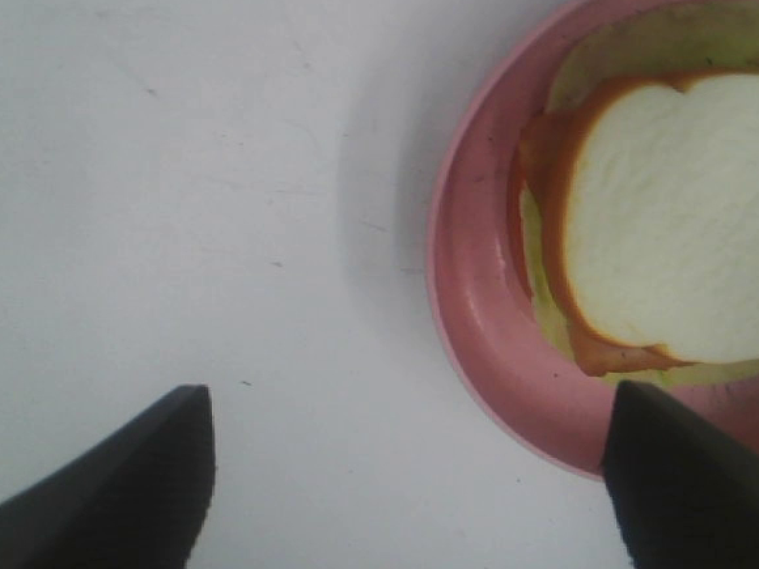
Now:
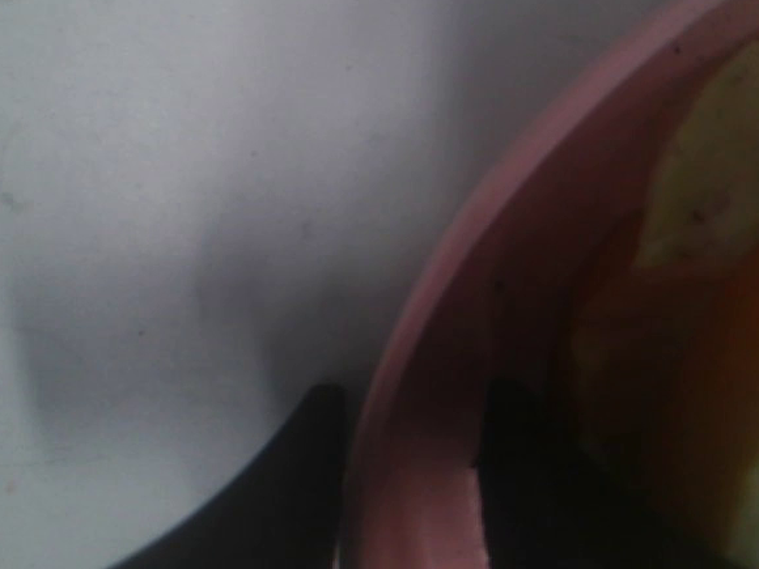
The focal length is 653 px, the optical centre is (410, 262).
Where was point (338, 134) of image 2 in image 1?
[450, 76]
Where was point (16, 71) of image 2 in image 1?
[331, 31]
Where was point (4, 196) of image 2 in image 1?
[312, 81]
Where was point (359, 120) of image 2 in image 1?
[459, 72]
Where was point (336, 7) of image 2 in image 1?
[458, 24]
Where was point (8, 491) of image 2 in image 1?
[276, 217]
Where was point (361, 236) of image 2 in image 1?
[452, 122]
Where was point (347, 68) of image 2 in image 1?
[458, 49]
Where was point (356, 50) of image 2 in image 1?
[463, 43]
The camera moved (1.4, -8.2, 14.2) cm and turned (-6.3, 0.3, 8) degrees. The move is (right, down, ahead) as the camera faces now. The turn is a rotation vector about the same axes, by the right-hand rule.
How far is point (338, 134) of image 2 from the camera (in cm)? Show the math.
Match in image 1: (450, 76)
Lens distortion: small
Without the rotation = (450, 76) rotated by (6.3, -0.3, -8) degrees = (416, -8)
Disparity in y = -8 - 134 = -142 px
Pixels from centre = -8 - 262 = -270 px
Depth = (focal length · move down - pixels from centre · move ahead) / disparity = (653 · (-8.2) - (-270) · 14.2) / (-142) = (-5354.6 - (-3834)) / (-142) = -1520.6 / (-142) = 10.7 cm
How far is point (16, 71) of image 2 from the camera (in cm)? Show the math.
Match in image 1: (331, 31)
Lens distortion: small
Without the rotation = (331, 31) rotated by (6.3, -0.3, -8) degrees = (286, -39)
Disparity in x = 286 - 16 = 270 px
Pixels from centre = 286 - 410 = -124 px
Depth = (focal length · move right - pixels from centre · move ahead) / disparity = (653 · 1.4 - (-124) · 14.2) / 270 = (914.2 - (-1760.8)) / 270 = 2675 / 270 = 9.9 cm
